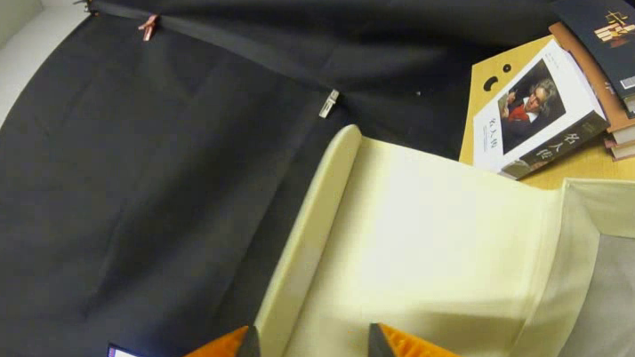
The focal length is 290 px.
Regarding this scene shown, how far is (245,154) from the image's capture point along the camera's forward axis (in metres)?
0.804

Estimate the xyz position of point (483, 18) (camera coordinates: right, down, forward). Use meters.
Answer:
(0.380, -0.444, 0.496)

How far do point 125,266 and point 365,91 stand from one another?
3.018ft

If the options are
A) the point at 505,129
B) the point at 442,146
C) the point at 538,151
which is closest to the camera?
the point at 538,151

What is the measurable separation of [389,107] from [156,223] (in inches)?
31.57

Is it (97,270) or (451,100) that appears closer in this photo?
(97,270)

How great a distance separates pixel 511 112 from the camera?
377 mm

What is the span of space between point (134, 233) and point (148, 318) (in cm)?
26.9

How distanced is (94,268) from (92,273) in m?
0.018

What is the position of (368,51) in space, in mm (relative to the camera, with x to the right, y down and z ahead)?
(144, -417, 752)

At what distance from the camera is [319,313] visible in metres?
0.160

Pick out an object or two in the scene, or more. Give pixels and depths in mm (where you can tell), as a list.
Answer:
- black cloth wall (137, 190): 684 mm
- stacked books (625, 74)

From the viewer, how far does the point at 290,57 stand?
864 millimetres

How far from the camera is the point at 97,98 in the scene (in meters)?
0.704

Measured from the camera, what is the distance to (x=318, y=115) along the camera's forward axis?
2.974ft

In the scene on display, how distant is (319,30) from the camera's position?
733 millimetres

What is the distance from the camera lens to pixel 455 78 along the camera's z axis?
0.717 meters

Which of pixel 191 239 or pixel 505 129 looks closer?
pixel 505 129
